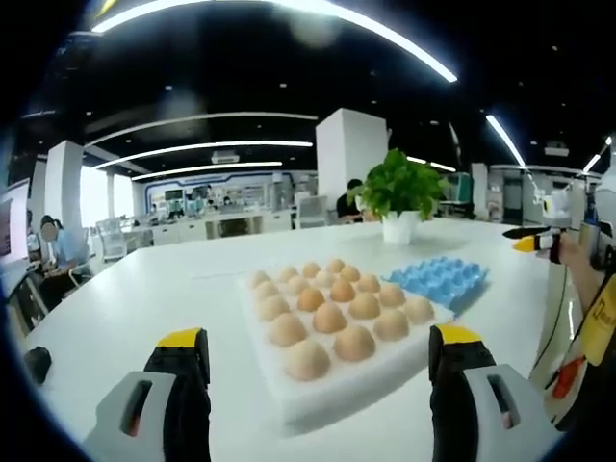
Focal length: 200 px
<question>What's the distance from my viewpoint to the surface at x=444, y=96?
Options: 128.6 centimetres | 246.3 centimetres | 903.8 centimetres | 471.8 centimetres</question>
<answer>246.3 centimetres</answer>
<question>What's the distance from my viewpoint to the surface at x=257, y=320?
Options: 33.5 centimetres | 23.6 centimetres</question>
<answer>23.6 centimetres</answer>
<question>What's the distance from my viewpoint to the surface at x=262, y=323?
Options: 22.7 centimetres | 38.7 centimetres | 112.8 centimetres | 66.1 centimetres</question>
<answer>22.7 centimetres</answer>
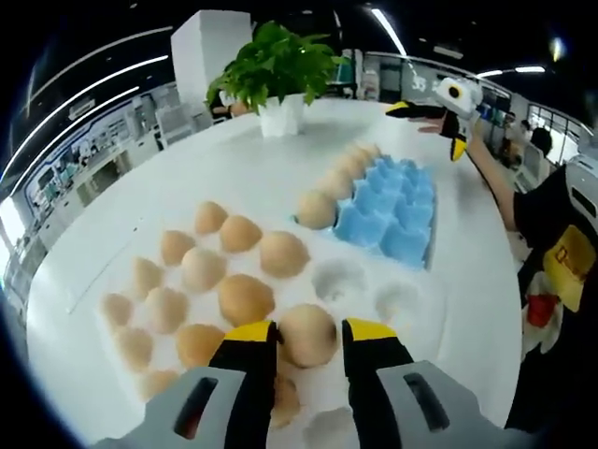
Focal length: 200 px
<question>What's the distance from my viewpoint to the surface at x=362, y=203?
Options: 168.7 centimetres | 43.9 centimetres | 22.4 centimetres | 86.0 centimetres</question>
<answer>22.4 centimetres</answer>
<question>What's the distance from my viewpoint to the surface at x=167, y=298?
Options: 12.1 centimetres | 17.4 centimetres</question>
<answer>12.1 centimetres</answer>
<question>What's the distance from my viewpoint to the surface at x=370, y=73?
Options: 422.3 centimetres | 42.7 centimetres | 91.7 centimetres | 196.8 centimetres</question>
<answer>422.3 centimetres</answer>
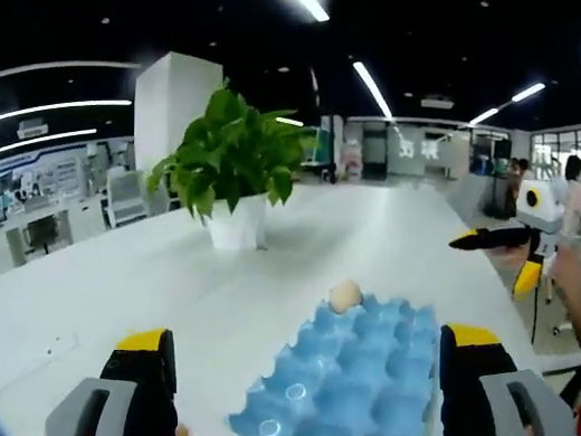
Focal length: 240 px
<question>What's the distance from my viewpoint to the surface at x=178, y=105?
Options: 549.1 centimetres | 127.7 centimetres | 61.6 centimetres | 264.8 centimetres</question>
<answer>264.8 centimetres</answer>
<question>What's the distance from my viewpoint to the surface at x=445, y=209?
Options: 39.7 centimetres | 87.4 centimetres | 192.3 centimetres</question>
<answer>87.4 centimetres</answer>
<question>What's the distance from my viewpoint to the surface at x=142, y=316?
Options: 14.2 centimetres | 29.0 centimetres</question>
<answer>29.0 centimetres</answer>
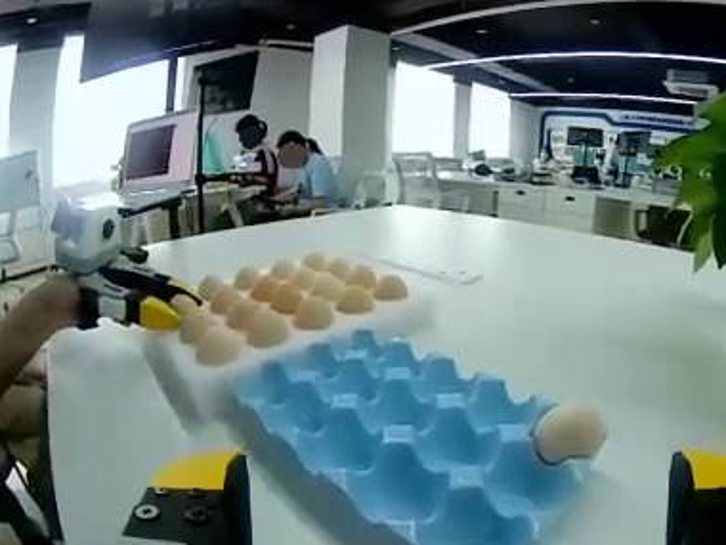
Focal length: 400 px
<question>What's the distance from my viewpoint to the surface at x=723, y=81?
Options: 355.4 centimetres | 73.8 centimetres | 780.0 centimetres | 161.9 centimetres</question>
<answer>355.4 centimetres</answer>
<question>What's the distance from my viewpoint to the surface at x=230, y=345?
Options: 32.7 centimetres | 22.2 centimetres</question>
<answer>32.7 centimetres</answer>
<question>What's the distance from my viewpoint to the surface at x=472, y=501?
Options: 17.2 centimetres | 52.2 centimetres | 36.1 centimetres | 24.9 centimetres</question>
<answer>17.2 centimetres</answer>
